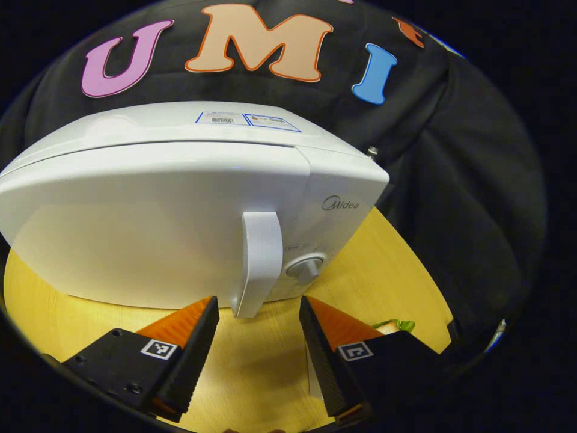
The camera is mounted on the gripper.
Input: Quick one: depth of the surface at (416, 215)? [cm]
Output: It's roughly 67 cm from the lens.
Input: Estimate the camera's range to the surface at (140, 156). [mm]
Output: Somewhere near 65 mm.
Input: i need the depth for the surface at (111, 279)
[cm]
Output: About 12 cm.
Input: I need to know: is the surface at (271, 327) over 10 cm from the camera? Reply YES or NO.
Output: YES
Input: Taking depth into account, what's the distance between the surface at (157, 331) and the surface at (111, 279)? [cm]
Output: It comes to 11 cm.
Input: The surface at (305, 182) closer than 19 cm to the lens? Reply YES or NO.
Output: YES
